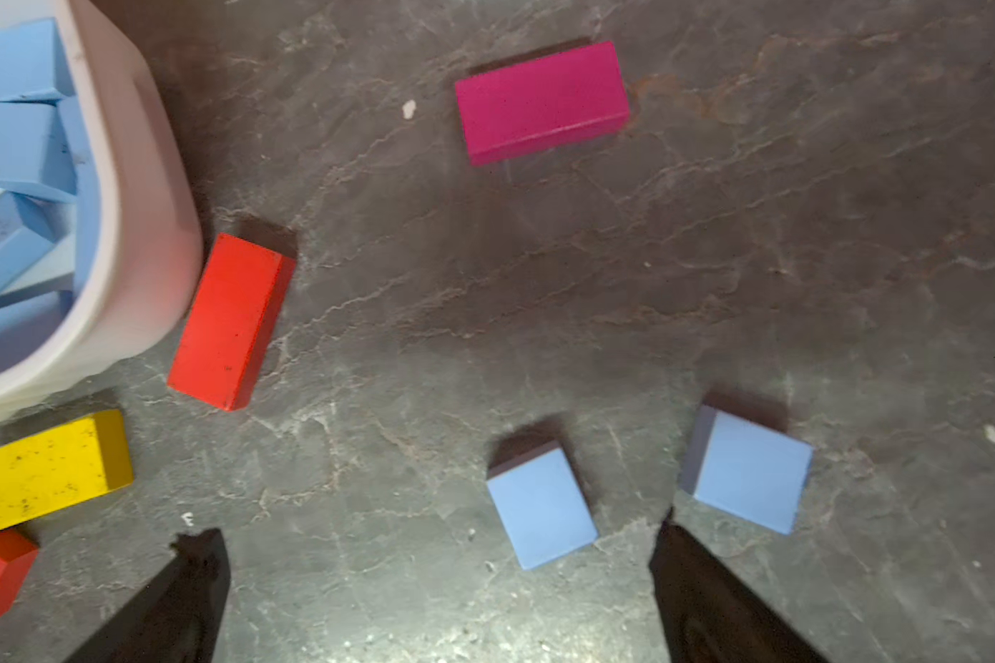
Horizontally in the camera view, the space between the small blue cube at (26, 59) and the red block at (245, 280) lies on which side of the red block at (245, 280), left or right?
left
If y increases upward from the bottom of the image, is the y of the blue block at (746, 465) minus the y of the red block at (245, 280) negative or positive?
negative
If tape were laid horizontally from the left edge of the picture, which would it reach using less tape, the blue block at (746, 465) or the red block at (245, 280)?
the red block
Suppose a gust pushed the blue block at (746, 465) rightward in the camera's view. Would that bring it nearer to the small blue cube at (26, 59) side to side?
no
